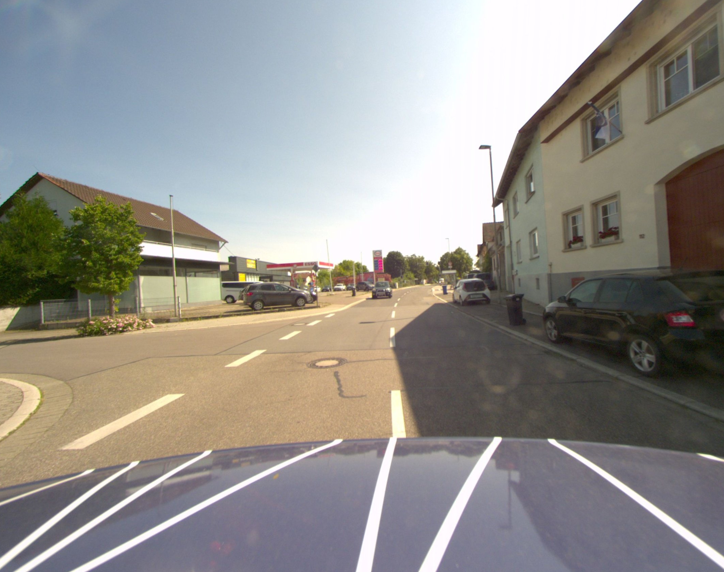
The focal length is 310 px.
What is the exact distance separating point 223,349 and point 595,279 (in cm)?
1119

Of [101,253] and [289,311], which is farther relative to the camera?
[289,311]

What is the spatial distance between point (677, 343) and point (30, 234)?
27.7 meters

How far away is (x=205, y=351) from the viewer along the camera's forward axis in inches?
354

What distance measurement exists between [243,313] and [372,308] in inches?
297

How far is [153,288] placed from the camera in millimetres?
21967

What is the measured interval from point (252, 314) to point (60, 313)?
1284 centimetres

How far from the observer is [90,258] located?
14074mm

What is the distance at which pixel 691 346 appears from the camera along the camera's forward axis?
3340 millimetres

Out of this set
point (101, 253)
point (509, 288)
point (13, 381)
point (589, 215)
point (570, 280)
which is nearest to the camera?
point (13, 381)

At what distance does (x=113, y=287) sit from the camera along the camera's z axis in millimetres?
14661

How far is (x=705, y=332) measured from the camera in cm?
336

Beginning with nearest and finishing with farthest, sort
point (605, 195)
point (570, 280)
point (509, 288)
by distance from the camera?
point (605, 195), point (570, 280), point (509, 288)

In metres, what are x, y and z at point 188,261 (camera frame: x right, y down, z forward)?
(-12.41, -1.80, 23.99)

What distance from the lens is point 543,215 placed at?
38.1 feet

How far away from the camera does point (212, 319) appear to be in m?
17.5

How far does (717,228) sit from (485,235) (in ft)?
129

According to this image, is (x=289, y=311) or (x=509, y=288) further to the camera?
(x=509, y=288)

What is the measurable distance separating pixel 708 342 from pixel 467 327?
23.5 feet

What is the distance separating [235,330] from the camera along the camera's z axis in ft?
43.4

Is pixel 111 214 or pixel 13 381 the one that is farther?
pixel 111 214

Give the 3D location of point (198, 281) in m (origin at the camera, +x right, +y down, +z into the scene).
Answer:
(-12.59, -0.33, 25.73)

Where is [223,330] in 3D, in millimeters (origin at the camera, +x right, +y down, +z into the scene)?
(-5704, 1865, 13695)
